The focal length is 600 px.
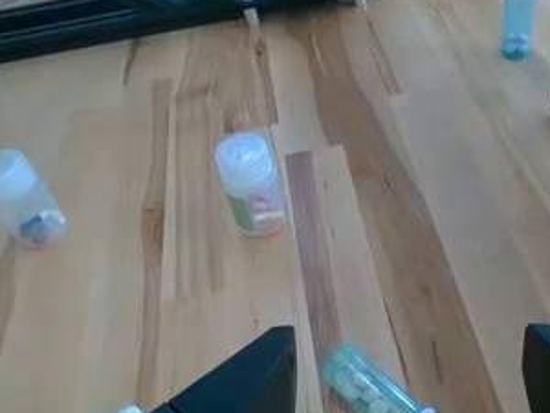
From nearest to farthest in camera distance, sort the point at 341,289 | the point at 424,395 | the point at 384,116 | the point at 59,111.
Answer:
1. the point at 424,395
2. the point at 341,289
3. the point at 384,116
4. the point at 59,111

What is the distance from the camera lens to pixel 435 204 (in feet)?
1.245

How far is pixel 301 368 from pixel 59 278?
0.576 ft

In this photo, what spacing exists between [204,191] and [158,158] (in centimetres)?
5.8

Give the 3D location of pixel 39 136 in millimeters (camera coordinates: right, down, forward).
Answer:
(-186, -55, 516)

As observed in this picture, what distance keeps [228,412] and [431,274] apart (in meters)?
0.287

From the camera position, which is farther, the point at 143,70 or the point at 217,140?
the point at 143,70

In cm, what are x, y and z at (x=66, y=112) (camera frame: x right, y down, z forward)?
(-17.0, -7.7, 53.3)

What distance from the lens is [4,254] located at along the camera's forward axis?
0.425m

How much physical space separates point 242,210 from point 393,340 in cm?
12.4

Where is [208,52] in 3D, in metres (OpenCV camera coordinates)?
(-0.057, -0.138, 0.564)

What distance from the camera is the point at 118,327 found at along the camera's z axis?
362mm

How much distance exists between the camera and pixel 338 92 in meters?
0.485

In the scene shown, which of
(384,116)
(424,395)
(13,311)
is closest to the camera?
(424,395)

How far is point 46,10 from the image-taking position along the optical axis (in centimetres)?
63.1

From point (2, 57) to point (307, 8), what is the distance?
0.290m

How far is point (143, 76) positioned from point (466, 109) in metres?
0.284

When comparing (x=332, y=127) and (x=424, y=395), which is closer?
(x=424, y=395)

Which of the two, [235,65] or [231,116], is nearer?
[231,116]

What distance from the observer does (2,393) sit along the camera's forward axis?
345mm

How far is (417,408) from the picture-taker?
266mm

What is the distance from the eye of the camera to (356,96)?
1.565ft

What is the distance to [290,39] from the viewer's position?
55.4 centimetres
